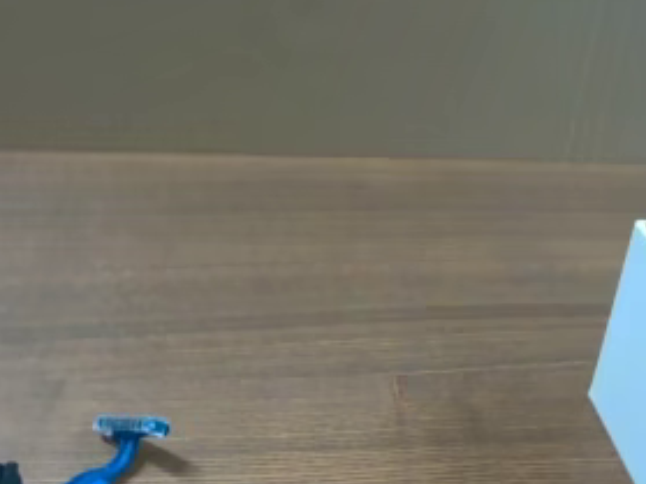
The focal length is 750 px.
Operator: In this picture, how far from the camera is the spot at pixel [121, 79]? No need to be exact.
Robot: approximately 59 centimeters
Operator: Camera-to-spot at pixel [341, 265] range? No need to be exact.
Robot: approximately 49 centimeters
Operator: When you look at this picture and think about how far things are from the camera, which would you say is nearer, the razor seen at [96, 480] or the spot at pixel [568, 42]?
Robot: the razor seen at [96, 480]
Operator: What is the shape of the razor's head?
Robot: Roughly rectangular
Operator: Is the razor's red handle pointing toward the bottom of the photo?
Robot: The handle is blue, not red, but it does point toward the bottom.
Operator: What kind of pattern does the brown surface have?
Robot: Wood grain
